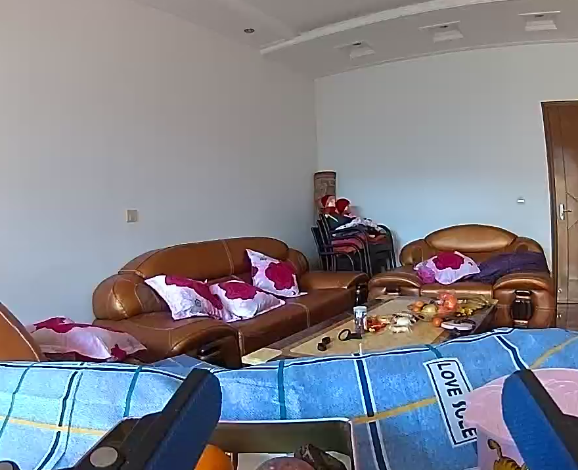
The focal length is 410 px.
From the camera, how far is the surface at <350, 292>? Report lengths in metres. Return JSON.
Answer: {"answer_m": 3.375}
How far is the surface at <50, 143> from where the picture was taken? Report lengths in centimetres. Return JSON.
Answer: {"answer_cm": 229.2}
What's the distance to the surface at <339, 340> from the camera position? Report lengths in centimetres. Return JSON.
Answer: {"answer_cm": 170.0}
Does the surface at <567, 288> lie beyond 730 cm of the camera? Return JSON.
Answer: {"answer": false}
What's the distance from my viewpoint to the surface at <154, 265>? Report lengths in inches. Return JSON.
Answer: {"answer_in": 105.8}
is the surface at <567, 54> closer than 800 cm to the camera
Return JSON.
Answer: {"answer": true}
